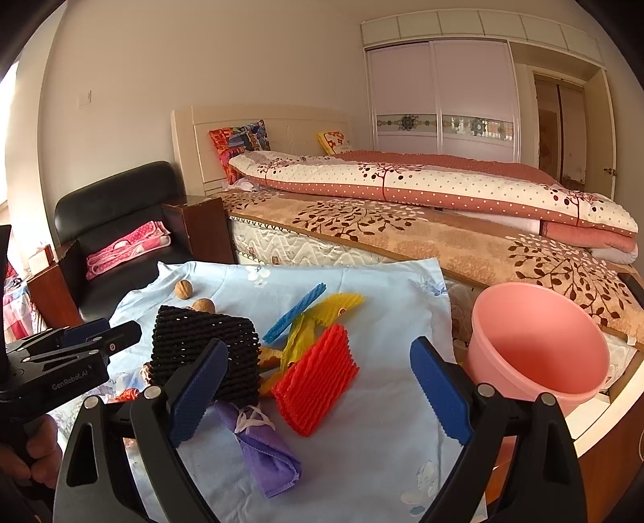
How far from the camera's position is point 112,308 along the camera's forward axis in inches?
25.99

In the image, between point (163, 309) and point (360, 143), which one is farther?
point (360, 143)

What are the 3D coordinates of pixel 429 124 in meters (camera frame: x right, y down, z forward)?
(1.193, -1.613, 2.151)

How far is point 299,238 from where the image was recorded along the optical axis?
755 millimetres

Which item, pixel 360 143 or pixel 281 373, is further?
pixel 360 143

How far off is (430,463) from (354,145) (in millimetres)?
2752

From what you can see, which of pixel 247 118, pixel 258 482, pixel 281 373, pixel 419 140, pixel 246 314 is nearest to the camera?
pixel 258 482

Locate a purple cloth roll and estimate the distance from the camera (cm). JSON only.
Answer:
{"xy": [262, 447], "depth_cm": 14.7}

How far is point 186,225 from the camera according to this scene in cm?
84.5

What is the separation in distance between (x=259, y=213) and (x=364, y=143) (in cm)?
226.8

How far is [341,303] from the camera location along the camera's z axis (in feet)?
1.07

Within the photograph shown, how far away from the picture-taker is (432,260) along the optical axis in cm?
41.2

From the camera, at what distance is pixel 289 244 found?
0.80 metres

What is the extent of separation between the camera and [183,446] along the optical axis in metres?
0.16

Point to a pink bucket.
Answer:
[535, 346]

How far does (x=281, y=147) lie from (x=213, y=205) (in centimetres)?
102.5

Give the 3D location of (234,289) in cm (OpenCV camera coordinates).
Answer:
(-14.6, 2.8, 40.3)

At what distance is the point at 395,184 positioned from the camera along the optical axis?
0.71 m

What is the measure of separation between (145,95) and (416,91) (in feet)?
8.50
